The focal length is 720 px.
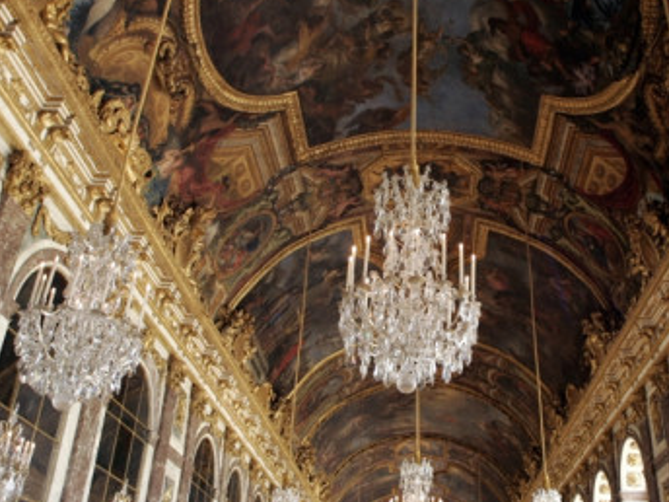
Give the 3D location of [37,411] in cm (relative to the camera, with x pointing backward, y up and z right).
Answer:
(-793, -169, -309)

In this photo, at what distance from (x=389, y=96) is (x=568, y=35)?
131 inches

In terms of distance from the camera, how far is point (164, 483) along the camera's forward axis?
38.0ft

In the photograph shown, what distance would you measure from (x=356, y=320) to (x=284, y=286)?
1050 cm

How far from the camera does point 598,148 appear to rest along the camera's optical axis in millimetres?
11190

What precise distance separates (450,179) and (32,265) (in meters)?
8.52

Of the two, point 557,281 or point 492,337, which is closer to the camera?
point 557,281

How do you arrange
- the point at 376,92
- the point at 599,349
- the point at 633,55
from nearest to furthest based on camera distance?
the point at 633,55, the point at 376,92, the point at 599,349

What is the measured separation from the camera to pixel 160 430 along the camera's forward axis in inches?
451

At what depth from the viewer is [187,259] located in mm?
12026

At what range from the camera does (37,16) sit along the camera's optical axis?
24.1 feet

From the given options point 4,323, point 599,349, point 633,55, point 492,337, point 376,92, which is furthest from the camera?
point 492,337

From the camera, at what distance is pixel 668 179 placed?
33.2ft

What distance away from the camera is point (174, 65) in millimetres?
9747

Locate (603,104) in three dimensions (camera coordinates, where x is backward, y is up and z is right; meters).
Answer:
(-10.35, 2.20, 4.05)

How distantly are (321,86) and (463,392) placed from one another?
14606 mm

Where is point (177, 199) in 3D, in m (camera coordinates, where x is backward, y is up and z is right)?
(-11.54, 0.82, -2.41)

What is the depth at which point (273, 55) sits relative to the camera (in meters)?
10.8

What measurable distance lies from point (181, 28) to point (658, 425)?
963 centimetres

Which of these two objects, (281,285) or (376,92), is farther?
(281,285)

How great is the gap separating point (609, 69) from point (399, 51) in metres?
3.25

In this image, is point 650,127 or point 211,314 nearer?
point 650,127

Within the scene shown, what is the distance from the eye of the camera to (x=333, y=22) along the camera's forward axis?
34.6 ft
